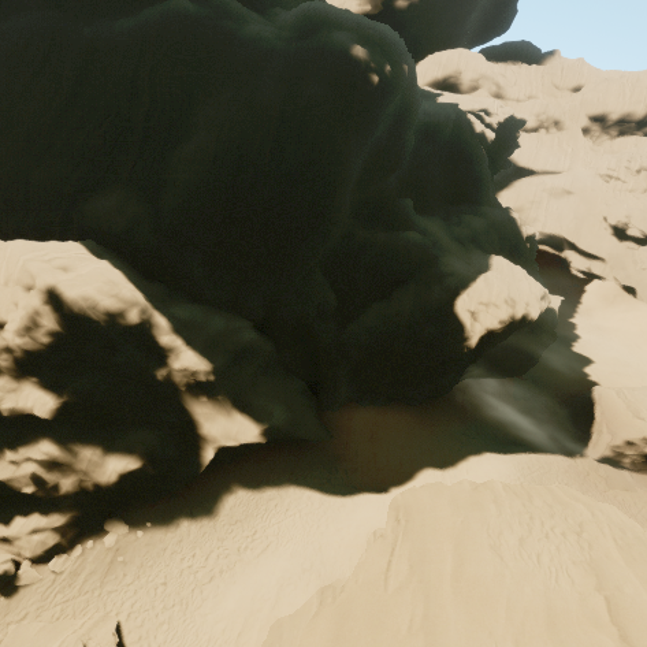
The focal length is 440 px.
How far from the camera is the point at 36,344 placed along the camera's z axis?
21.9 m

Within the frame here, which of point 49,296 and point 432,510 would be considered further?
point 49,296

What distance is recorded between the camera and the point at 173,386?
2589cm

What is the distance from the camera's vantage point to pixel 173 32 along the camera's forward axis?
3180 cm

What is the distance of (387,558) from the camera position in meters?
13.9

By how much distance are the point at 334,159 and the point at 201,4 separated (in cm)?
1607

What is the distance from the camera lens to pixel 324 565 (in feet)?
74.3

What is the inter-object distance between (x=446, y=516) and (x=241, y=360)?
18432mm

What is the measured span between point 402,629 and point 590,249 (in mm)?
64162

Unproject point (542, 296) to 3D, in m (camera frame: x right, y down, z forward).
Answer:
(17.06, -2.11, 33.68)

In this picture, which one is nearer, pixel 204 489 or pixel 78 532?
pixel 78 532

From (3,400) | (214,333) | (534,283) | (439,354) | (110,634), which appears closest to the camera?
(110,634)

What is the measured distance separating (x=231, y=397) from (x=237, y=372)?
1.79 metres

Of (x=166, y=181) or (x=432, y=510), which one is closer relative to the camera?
(x=432, y=510)

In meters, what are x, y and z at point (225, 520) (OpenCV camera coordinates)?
(-5.55, 11.14, 24.68)

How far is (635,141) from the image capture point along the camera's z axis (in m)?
72.5

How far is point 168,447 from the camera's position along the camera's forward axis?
970 inches

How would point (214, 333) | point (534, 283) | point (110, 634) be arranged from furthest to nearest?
point (534, 283), point (214, 333), point (110, 634)

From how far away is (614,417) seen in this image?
33179mm

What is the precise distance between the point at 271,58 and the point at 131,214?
14847mm

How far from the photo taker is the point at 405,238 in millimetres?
37113

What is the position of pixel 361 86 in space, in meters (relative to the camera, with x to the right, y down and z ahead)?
(2.70, -16.52, 30.83)

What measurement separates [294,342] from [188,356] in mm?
10483
